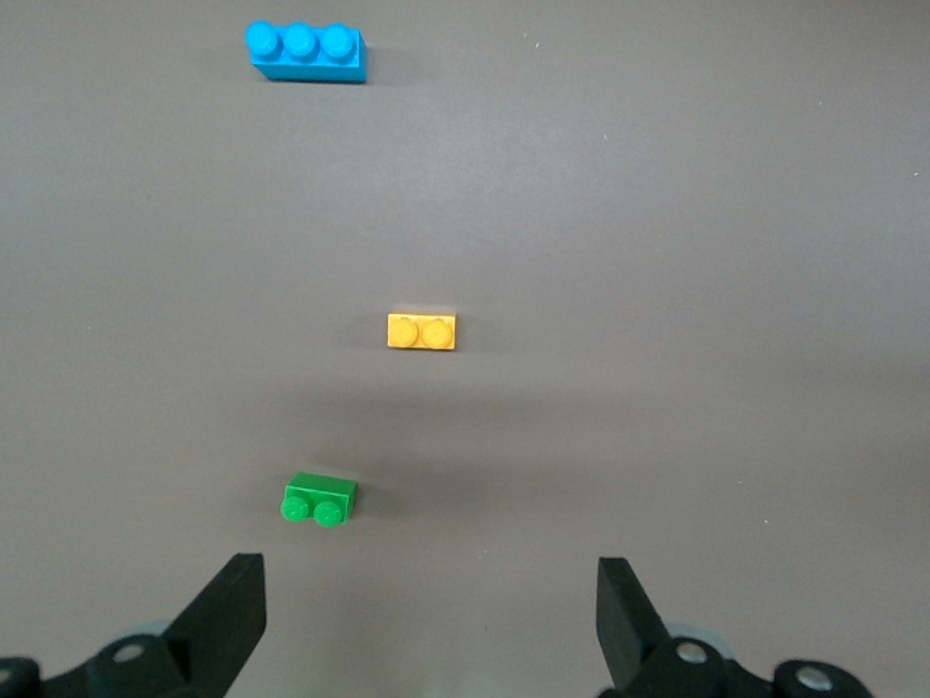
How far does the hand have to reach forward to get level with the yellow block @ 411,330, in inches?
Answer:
Approximately 14.4 in.
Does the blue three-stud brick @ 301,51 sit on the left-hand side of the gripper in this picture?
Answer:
yes
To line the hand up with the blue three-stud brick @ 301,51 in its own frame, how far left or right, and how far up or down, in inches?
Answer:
To center the blue three-stud brick @ 301,51 on the tool axis, the gripper moves 5.0 in to the left and 11.1 in up.
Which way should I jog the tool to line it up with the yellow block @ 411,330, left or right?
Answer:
That's left.
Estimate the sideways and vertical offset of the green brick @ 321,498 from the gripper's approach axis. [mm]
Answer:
The in-plane displacement from the gripper axis to the green brick @ 321,498 amounts to 132 mm to the left and 107 mm down.
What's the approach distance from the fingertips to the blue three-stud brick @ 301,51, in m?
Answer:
Still 0.313 m.
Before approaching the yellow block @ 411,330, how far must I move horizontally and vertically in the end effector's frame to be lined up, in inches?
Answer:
The alignment correction needed for the yellow block @ 411,330 in the gripper frame is 1.7 in to the left and 2.1 in up.
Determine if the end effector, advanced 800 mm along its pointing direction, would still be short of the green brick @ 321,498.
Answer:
no
